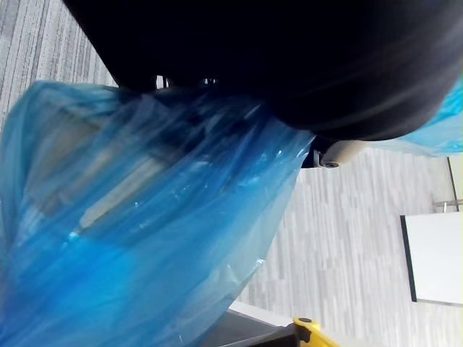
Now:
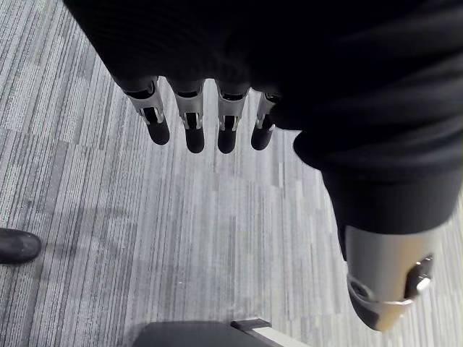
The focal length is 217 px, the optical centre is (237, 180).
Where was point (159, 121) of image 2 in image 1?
moved
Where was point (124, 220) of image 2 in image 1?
hidden
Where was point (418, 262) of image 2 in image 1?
moved
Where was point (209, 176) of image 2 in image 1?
hidden
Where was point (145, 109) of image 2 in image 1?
moved
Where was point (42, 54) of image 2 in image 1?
out of view
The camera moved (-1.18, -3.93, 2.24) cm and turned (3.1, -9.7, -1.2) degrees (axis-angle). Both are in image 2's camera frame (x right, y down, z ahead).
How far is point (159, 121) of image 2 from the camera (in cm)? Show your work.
Match in image 1: it moved, so can't triangulate
Depth ≈ 17.8 cm
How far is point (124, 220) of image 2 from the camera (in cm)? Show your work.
Match in image 1: hidden, so can't triangulate
Depth ≈ 53.2 cm
